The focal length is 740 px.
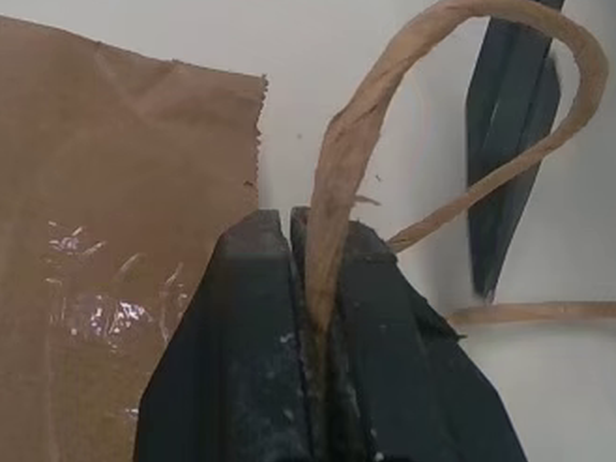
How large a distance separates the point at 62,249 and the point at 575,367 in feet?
0.366

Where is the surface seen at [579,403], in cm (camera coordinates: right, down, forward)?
(5.6, 3.6, 16.3)

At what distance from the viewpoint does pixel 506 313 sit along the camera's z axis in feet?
0.572

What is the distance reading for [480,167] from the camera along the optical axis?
17.0cm

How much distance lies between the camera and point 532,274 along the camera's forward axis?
7.10 inches

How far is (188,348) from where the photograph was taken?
6.9 centimetres

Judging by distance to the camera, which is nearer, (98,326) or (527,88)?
(98,326)

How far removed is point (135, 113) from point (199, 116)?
0.015m

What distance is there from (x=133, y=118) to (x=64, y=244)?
0.034 m

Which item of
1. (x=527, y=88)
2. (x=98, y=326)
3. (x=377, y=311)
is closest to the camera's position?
(x=377, y=311)

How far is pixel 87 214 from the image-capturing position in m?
0.124

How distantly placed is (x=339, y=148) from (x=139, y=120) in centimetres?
7.7

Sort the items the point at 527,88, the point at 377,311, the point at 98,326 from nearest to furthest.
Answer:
1. the point at 377,311
2. the point at 98,326
3. the point at 527,88

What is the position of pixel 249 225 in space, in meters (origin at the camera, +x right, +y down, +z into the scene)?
(-0.007, -0.001, 0.083)

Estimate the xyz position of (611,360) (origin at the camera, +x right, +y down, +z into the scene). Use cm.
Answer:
(6.4, 2.7, 16.7)

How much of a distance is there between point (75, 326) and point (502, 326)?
102 millimetres

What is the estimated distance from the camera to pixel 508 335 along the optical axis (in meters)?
0.174

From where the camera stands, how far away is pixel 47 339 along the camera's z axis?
109 millimetres

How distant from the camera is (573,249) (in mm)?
182

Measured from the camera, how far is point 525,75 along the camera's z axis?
0.167 metres
